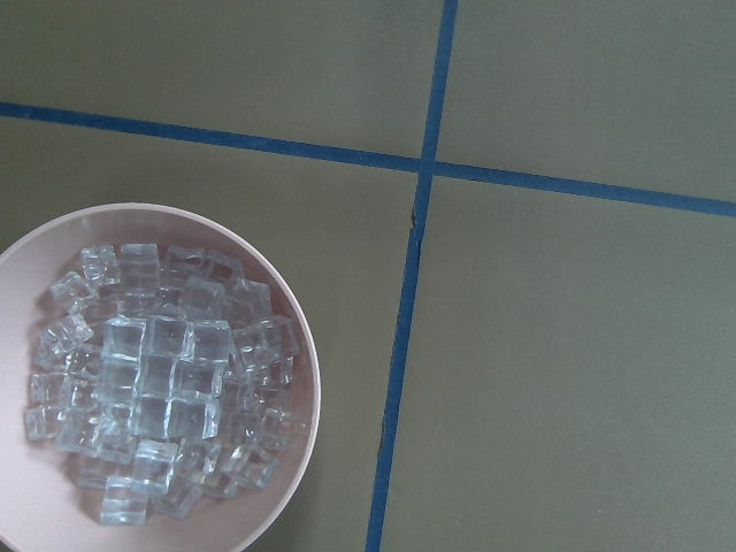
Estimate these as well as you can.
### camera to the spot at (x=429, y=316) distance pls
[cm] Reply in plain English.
It's 37.7 centimetres away.

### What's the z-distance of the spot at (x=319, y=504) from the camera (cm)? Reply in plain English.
It's roughly 37.3 centimetres from the lens.

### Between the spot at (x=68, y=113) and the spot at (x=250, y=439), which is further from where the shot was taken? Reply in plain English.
That's the spot at (x=68, y=113).

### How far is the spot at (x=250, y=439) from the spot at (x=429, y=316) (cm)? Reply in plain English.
Around 14.5 centimetres.

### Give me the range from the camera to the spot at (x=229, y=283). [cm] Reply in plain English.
Maybe 33.2 centimetres.

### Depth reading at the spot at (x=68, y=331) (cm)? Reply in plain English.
32.9 centimetres or so.

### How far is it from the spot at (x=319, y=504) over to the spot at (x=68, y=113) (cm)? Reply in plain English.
I get 33.3 centimetres.

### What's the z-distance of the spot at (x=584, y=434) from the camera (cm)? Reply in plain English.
It's roughly 37.4 centimetres from the lens.

